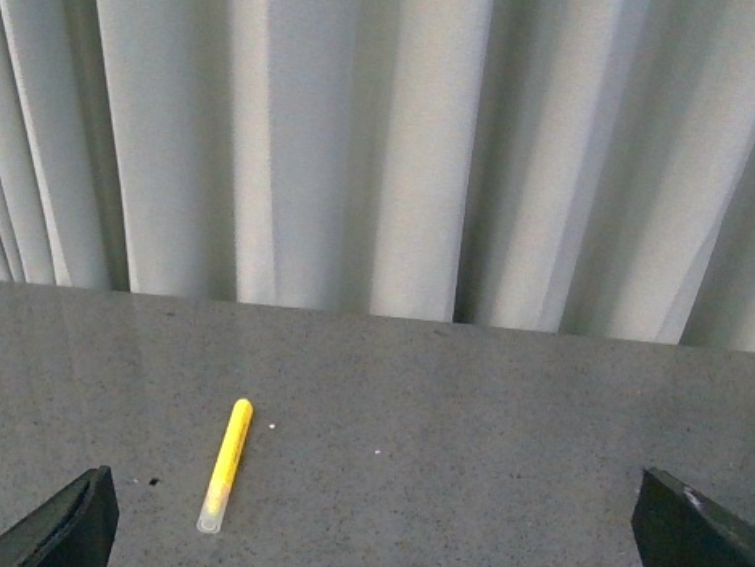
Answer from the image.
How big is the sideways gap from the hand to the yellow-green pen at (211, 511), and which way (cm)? left by 7.4 centimeters
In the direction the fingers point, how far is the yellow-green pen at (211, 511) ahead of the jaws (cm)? about 23.8 centimeters
